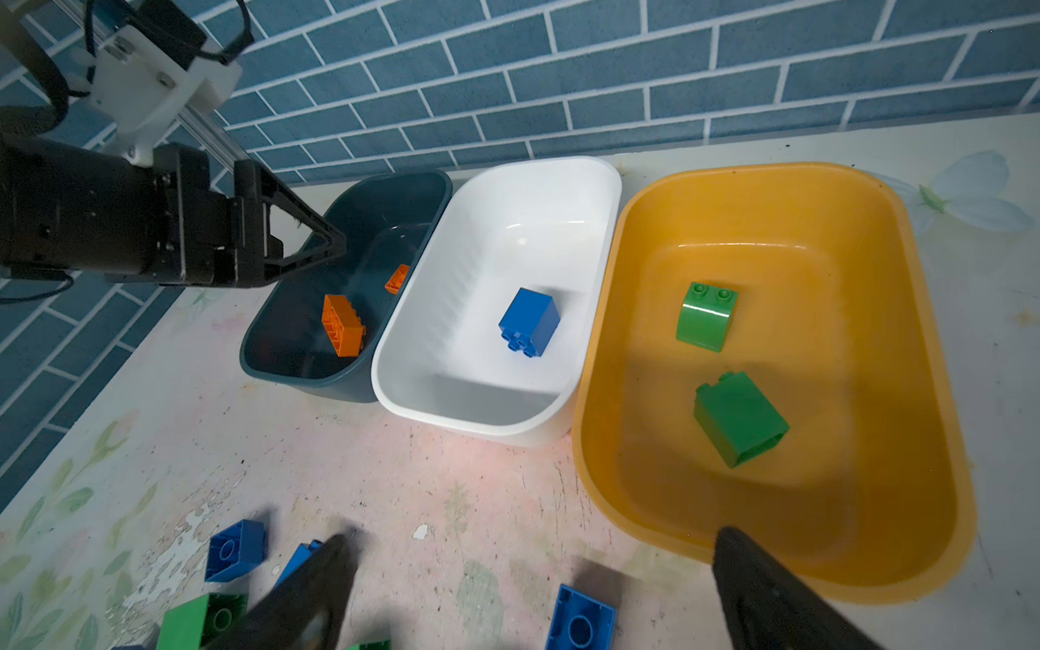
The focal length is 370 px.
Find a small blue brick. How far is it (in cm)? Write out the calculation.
Pixel: (528, 323)
Endpoints: (507, 310), (552, 334)
Apparent size = sqrt((552 - 507)**2 + (334 - 310)**2) = 51 px
Real size ~ 4.2 cm
Depth = focal length * real size / apparent size = 370 * 4.2 / 51 = 30.5 cm
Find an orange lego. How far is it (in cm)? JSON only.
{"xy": [341, 321], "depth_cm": 37.4}
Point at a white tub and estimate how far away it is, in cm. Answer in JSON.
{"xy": [525, 228], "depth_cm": 39.3}
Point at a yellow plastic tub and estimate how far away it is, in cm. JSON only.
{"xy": [853, 502], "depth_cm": 20.4}
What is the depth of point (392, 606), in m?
0.25
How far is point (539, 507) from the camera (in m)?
0.26
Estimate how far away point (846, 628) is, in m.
0.06
